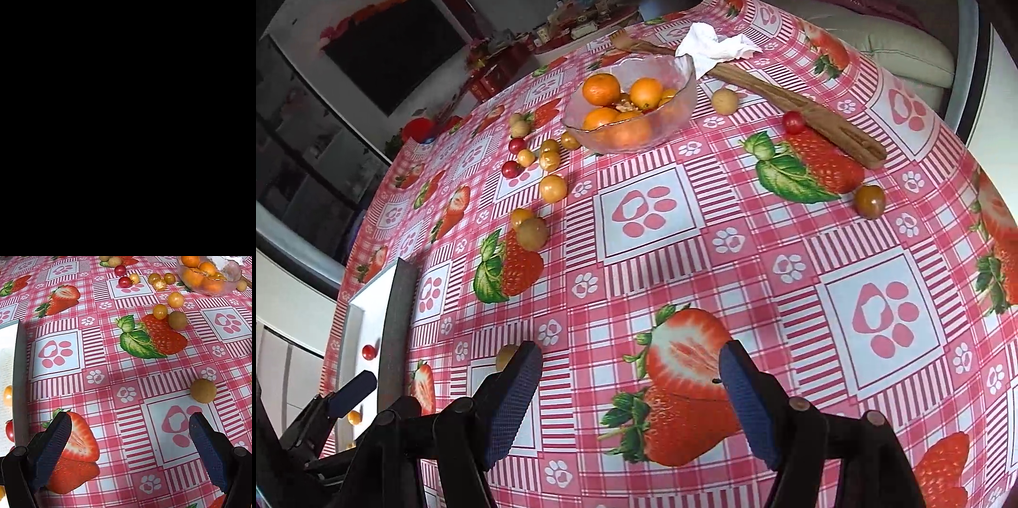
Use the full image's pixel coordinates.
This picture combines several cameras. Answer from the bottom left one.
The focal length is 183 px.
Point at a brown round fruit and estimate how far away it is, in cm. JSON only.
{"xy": [202, 390], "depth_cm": 16.8}
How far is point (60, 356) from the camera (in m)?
0.219
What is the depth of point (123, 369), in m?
0.206
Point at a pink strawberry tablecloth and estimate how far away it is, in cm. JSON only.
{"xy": [128, 346], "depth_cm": 22.3}
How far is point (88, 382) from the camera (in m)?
0.198
